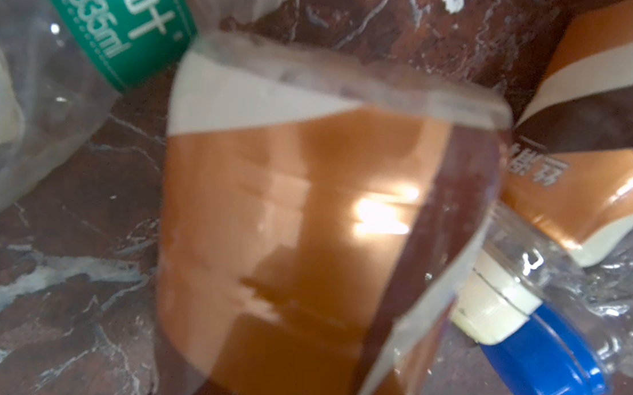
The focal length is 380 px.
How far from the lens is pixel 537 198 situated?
92 mm

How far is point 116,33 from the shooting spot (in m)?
0.058

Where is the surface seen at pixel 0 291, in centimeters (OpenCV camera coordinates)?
(-9.0, 2.5, 10.2)

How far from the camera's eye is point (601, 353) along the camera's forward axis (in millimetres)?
109

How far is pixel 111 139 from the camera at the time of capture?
0.322 ft

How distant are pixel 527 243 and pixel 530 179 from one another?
14 millimetres

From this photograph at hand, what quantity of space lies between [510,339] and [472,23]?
8.4cm

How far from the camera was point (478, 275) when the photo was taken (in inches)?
3.79

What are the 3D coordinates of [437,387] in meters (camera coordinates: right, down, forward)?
(0.042, 0.063, 0.143)

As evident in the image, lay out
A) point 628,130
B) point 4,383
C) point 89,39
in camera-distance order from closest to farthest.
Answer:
point 89,39
point 628,130
point 4,383

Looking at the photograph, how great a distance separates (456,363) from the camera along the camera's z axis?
0.142 m

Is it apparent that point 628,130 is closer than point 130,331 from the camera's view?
Yes

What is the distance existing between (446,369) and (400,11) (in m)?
0.112

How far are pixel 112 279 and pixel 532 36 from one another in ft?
0.457

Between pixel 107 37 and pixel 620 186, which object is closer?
pixel 107 37

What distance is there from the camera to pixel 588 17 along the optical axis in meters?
0.095

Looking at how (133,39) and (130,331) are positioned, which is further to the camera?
(130,331)

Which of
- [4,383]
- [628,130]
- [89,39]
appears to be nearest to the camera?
[89,39]

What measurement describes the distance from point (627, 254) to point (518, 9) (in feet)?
0.220

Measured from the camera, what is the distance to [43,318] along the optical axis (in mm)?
106

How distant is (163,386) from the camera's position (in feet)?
0.202

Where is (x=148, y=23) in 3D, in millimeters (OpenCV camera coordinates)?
(-27, -26, 59)
